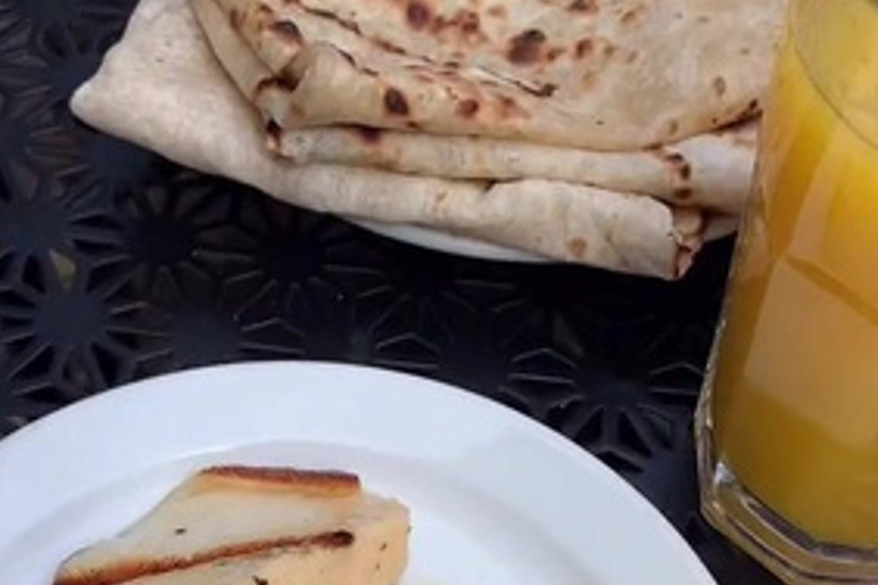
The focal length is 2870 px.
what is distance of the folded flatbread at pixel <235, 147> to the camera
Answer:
roughly 63.4 cm
